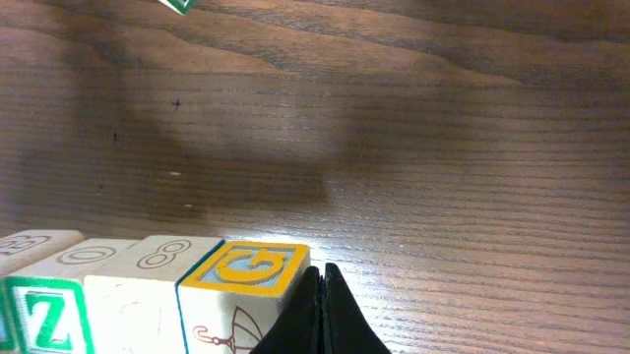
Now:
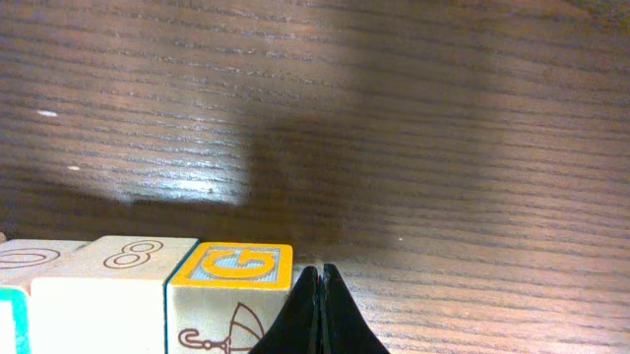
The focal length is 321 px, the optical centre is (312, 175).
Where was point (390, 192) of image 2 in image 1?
[390, 212]
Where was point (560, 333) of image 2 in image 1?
[540, 320]
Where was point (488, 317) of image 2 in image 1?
[477, 306]
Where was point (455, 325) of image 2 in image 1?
[450, 312]
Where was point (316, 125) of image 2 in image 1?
[336, 170]
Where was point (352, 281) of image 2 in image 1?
[368, 277]
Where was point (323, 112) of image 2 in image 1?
[340, 161]
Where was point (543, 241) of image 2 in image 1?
[514, 245]
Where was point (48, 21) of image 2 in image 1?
[176, 119]
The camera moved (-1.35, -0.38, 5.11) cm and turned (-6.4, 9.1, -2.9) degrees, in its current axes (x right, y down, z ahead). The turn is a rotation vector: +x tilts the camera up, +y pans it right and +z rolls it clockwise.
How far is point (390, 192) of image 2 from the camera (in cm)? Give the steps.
In image 1: (390, 212)
Lens distortion: small
Corrected for the turn = (390, 212) rotated by (6.4, -9.1, 2.9) degrees = (336, 178)
Disparity in x = 336 - 390 = -54 px
Pixels from centre = 336 - 312 = 24 px
Depth = (focal length × move right - pixels from centre × move ahead) / disparity = (321 × (-1.35) - 24 × 5.11) / (-54) = (-433.35 - 122.64) / (-54) = -555.99 / (-54) = 10.3 cm
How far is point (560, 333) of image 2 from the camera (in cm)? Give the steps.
In image 1: (540, 320)
Lens distortion: small
Corrected for the turn = (540, 320) rotated by (6.4, -9.1, 2.9) degrees = (458, 277)
Disparity in x = 458 - 560 = -102 px
Pixels from centre = 458 - 312 = 146 px
Depth = (focal length × move right - pixels from centre × move ahead) / disparity = (321 × (-1.35) - 146 × 5.11) / (-102) = (-433.35 - 746.06) / (-102) = -1179.41 / (-102) = 11.6 cm
